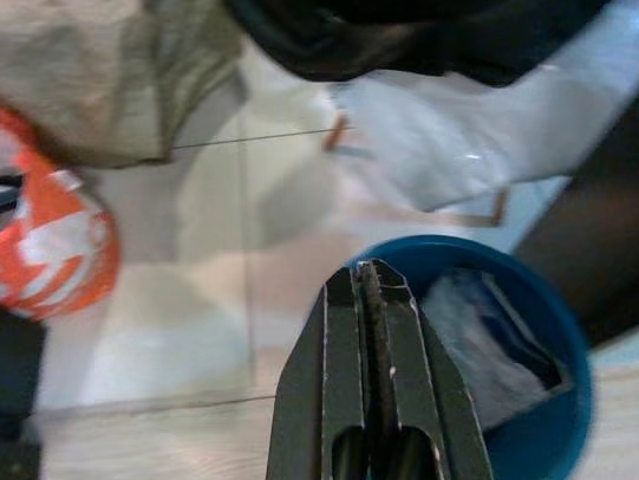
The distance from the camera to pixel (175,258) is 0.889 meters.
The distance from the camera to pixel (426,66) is 0.515 meters.
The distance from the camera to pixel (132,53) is 0.701 meters.
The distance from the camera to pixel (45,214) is 0.637 meters.
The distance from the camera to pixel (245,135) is 1.008 meters.
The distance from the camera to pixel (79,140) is 0.758 meters.
